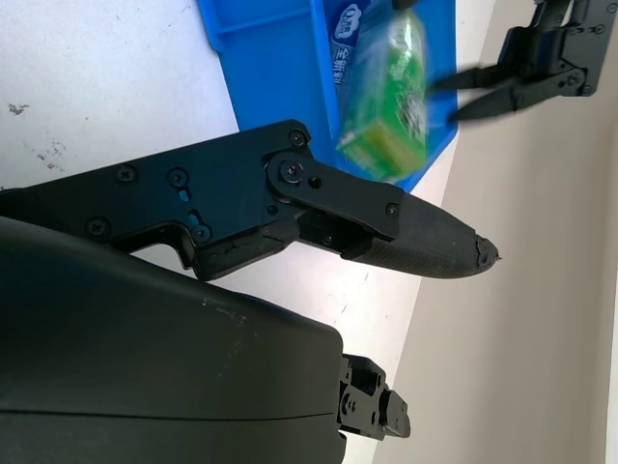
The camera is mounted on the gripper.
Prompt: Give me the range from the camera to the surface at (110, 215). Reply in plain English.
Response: Relative to the camera, the surface at (110, 215) sits at a depth of 66 millimeters.

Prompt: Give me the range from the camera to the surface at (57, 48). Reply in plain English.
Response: Relative to the camera, the surface at (57, 48) sits at a depth of 163 millimeters.

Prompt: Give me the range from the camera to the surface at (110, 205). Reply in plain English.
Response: Relative to the camera, the surface at (110, 205) sits at a depth of 66 millimeters.

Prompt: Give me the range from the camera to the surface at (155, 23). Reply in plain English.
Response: Relative to the camera, the surface at (155, 23) sits at a depth of 197 millimeters.

